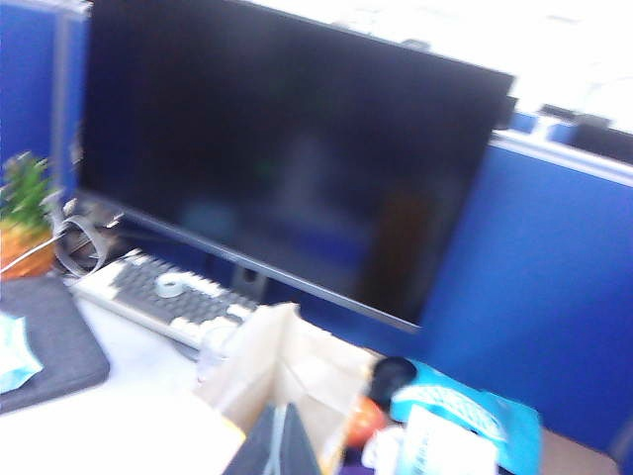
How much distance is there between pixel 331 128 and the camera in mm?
595

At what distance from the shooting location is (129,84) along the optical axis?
2.228 feet

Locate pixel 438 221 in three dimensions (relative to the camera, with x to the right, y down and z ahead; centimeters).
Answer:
(15.2, -1.9, 58.7)

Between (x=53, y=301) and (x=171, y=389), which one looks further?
(x=53, y=301)

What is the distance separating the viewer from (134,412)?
614 millimetres

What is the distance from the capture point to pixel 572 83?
424.2 centimetres

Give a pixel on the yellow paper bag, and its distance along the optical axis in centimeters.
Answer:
[286,367], 40.9 centimeters

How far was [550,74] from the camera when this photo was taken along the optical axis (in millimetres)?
4289

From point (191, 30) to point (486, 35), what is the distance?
178.66 inches

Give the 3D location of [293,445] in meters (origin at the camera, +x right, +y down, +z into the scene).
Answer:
(-0.005, 0.038, 0.082)

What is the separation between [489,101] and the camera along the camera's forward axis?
524 millimetres

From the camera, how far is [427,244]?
602mm

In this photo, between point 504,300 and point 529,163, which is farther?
point 504,300

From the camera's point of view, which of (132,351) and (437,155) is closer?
(437,155)

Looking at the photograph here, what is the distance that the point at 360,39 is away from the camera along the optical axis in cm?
54.9

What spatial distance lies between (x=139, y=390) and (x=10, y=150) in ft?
1.790

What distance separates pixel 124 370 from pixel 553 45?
4.757 metres

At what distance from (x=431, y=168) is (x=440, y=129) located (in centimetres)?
4.9
